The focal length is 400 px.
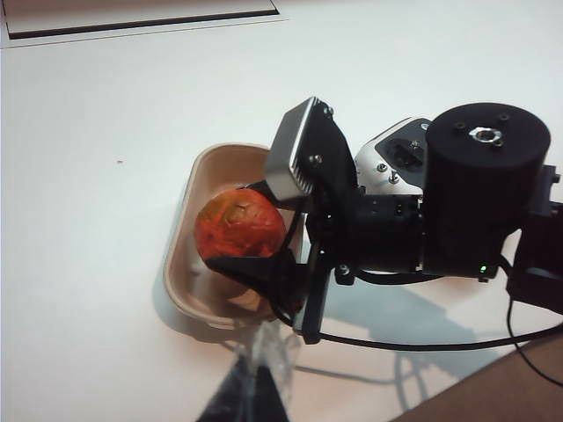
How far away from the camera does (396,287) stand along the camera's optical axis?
41.0cm

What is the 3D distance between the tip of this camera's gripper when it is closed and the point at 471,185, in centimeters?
17.1

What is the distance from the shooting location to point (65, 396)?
0.305 m

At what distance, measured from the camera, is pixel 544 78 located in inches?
26.74

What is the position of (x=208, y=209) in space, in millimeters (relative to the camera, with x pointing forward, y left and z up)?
(320, 64, 2)

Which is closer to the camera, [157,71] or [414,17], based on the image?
[157,71]

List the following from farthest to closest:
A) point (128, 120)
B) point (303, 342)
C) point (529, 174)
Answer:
point (128, 120) → point (303, 342) → point (529, 174)

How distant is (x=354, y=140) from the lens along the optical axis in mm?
514

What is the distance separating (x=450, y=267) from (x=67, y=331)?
11.90 inches

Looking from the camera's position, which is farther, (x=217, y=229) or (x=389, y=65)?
(x=389, y=65)

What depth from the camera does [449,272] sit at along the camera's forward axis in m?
0.269

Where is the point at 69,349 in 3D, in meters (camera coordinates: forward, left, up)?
(0.323, 0.176, -0.110)

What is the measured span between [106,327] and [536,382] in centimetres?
39.9

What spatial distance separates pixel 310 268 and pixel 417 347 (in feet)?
0.565

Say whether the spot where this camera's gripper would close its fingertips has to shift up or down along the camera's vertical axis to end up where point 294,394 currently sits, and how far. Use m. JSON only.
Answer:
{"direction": "down", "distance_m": 0.115}

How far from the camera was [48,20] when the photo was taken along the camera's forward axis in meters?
0.523

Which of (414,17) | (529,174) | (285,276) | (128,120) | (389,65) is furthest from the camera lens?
(414,17)

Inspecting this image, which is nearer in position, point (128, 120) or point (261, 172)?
point (261, 172)

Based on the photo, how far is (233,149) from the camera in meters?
0.408

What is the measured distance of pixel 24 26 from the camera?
50.9 centimetres

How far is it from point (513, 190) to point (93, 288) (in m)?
0.331

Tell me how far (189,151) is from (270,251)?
197mm

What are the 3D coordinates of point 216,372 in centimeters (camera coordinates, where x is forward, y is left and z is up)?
(33.4, 6.0, -13.4)

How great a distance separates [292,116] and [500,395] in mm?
324

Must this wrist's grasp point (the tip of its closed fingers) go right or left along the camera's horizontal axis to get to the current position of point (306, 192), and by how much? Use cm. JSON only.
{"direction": "right", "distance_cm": 2.0}

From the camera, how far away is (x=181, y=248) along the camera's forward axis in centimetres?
34.8

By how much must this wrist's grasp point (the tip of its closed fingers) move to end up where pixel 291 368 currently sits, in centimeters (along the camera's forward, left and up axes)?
(25.2, -1.1, -9.8)
